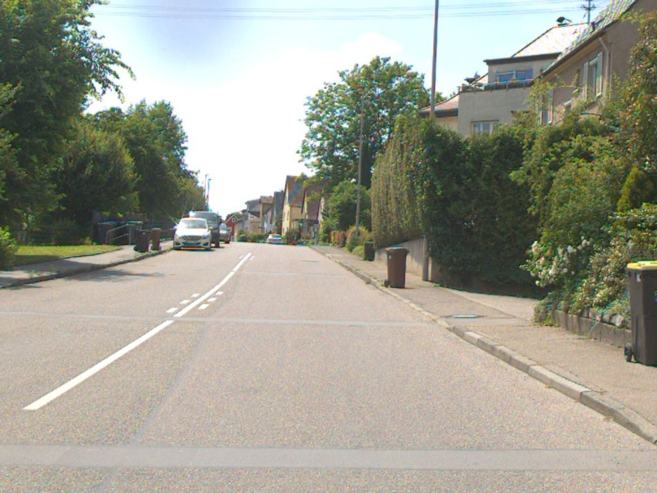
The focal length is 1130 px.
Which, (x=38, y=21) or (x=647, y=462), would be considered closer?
(x=647, y=462)

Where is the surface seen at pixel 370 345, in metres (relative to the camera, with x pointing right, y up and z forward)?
(0.57, -1.25, 15.14)

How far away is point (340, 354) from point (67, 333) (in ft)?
13.4

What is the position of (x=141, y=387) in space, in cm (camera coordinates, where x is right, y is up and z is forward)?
(-179, -129, 1104)

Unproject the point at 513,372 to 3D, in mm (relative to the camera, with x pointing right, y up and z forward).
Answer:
(2034, -1321, 12399)

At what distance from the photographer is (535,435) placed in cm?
861

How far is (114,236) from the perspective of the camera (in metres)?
56.4

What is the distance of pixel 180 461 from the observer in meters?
7.57

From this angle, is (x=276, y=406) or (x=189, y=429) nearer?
(x=189, y=429)

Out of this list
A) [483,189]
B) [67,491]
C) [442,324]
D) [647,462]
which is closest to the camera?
[67,491]

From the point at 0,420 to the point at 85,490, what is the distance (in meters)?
2.68

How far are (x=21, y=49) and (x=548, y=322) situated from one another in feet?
69.7

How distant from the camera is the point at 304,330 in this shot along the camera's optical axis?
17062mm

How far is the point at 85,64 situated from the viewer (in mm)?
35058

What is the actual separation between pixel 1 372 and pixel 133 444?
422cm

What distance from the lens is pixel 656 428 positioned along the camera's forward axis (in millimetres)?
8554

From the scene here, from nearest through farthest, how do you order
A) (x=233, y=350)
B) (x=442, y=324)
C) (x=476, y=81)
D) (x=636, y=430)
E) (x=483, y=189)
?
(x=636, y=430)
(x=233, y=350)
(x=442, y=324)
(x=483, y=189)
(x=476, y=81)

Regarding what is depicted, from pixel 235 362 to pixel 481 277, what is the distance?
17268 mm

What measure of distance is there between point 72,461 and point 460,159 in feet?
74.9

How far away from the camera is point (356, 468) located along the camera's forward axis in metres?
7.21

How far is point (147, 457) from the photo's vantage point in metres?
7.77

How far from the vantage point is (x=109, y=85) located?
35.6 m

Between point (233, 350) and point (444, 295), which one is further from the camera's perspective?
point (444, 295)
